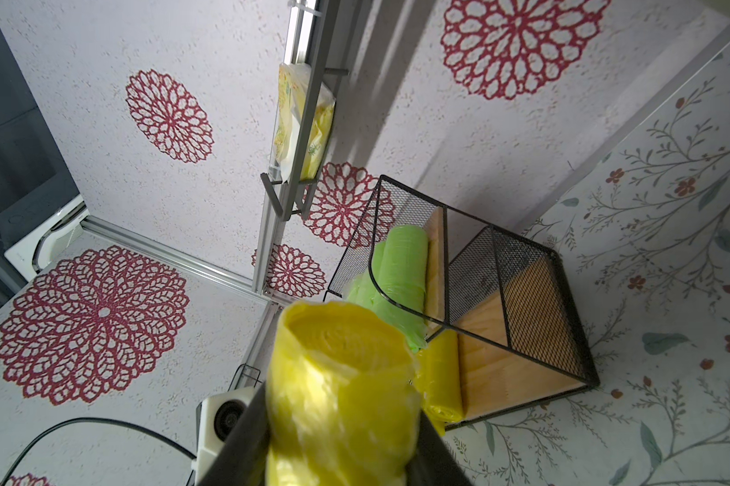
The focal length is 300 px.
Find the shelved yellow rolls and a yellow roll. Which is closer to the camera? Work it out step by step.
Shelved yellow rolls: pixel (439, 381), depth ≈ 45.5 cm
Yellow roll: pixel (338, 395), depth ≈ 6.5 cm
Comparison: 6.5 < 45.5
Closer to the camera: yellow roll
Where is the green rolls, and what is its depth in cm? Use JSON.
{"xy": [403, 266], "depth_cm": 33.5}
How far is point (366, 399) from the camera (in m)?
0.065
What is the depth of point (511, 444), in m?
0.360
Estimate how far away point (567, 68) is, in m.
0.373
